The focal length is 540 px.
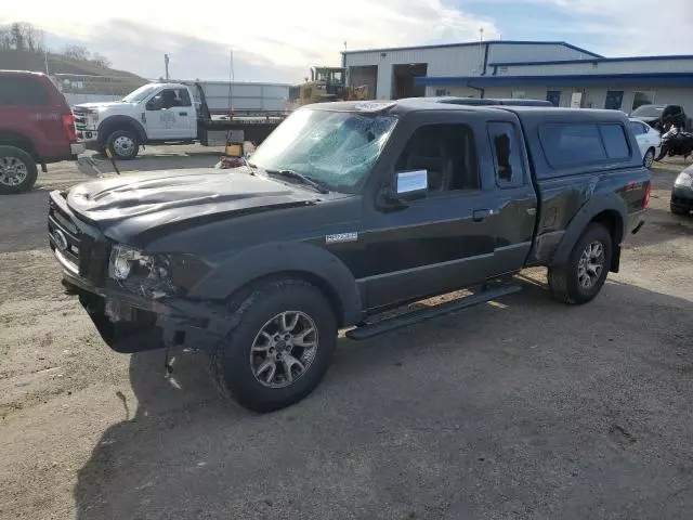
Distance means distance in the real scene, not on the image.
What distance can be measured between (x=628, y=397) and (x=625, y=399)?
0.17 feet

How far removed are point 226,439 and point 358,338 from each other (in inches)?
42.0

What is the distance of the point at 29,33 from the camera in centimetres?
7719

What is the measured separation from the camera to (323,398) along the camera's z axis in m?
3.63

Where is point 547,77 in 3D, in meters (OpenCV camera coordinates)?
(11.33, -10.29, 30.47)

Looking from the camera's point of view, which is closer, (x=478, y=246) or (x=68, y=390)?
(x=68, y=390)

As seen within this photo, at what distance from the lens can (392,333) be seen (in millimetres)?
4770

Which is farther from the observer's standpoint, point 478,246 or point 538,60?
point 538,60

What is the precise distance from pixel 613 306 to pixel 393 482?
152 inches

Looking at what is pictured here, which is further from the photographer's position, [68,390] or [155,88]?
[155,88]

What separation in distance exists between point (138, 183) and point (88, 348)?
4.42ft

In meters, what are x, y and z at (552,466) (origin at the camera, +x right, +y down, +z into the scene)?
(1.15, 1.15, 3.02)

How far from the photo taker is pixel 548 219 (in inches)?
191

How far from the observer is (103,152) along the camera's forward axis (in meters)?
15.6

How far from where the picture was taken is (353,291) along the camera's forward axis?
3.57 meters

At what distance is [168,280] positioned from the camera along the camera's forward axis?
297cm

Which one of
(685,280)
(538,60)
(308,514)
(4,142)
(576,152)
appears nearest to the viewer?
(308,514)

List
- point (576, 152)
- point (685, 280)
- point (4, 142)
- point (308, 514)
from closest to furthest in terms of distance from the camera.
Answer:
point (308, 514) → point (576, 152) → point (685, 280) → point (4, 142)

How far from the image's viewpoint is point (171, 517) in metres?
2.53

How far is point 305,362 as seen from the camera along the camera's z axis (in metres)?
3.48

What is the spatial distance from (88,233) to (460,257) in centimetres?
263

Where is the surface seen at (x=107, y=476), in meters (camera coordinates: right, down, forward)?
(-1.24, 1.12, 2.80)

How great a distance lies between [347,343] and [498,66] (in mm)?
36310
